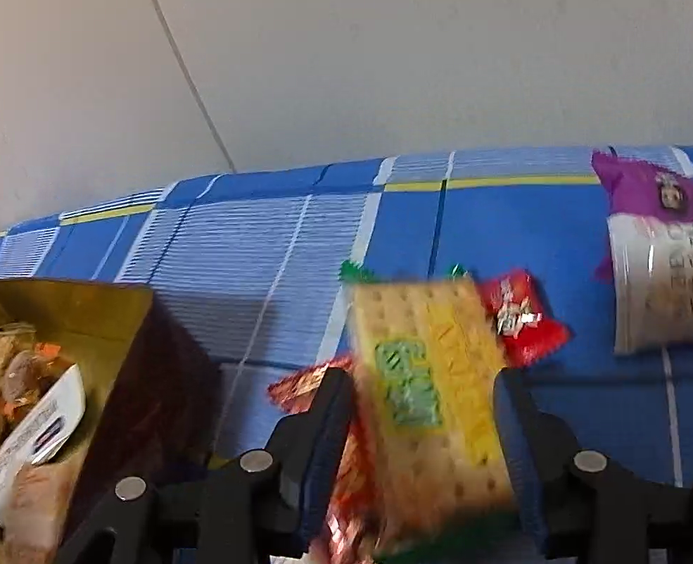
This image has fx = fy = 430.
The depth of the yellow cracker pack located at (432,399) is 124 millimetres.
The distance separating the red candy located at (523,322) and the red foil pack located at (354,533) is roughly 92 millimetres.
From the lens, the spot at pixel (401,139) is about 278 millimetres away.
